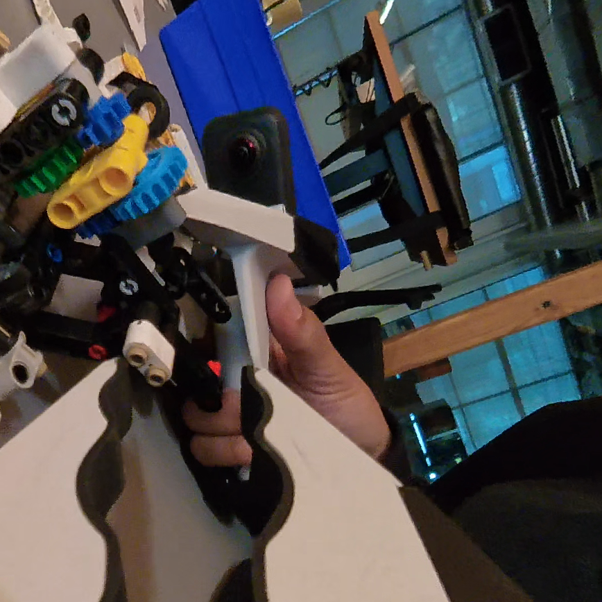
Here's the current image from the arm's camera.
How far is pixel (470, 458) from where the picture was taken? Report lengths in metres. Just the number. 0.372
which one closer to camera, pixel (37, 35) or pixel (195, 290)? pixel (37, 35)
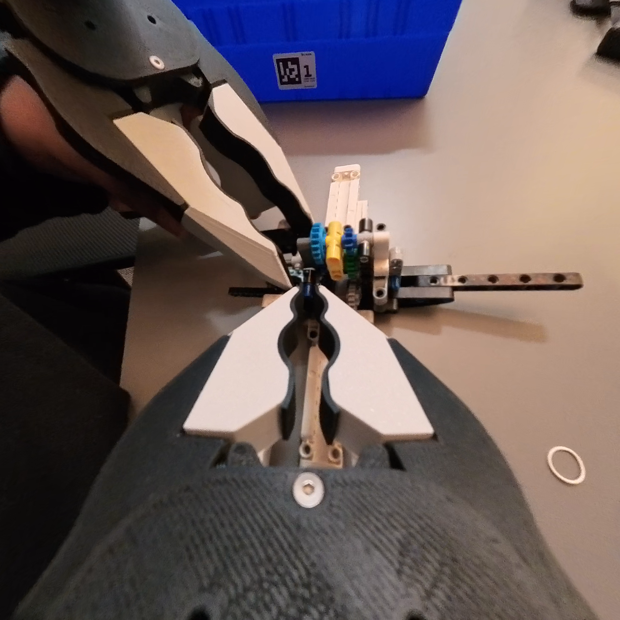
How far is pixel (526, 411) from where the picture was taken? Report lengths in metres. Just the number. 0.149
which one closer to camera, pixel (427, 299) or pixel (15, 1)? pixel (15, 1)
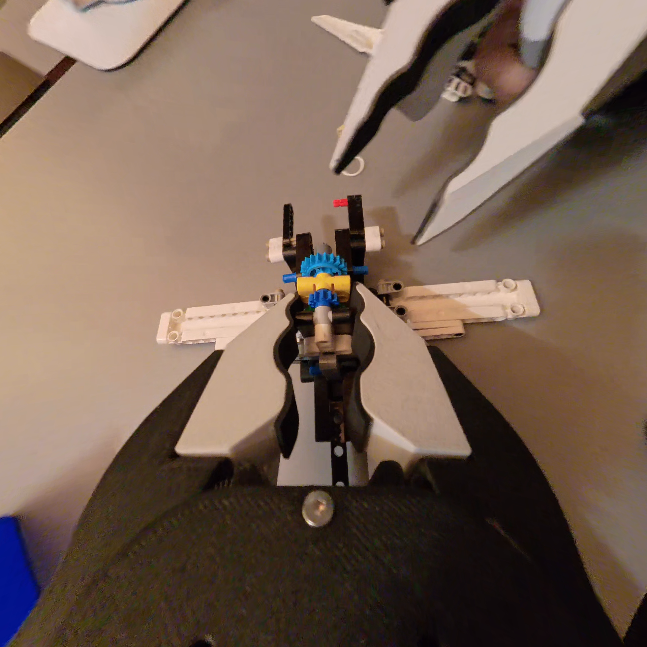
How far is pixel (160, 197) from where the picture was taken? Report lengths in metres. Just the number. 0.224
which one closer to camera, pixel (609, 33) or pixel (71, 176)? pixel (609, 33)
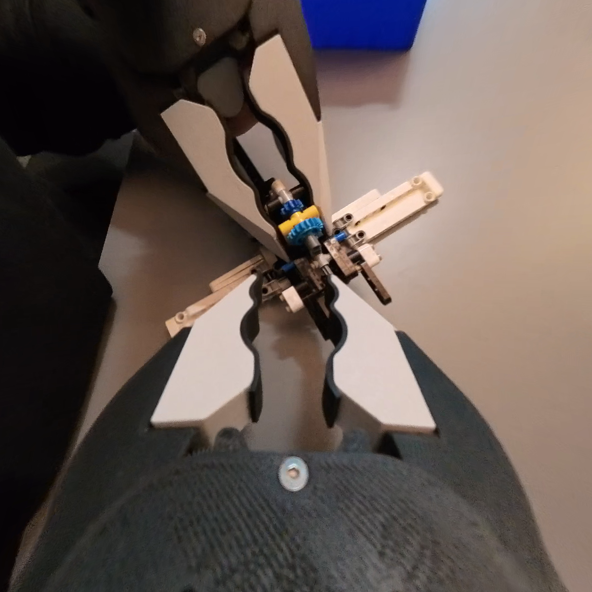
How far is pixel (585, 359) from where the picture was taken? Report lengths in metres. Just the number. 0.156
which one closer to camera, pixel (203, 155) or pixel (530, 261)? pixel (203, 155)
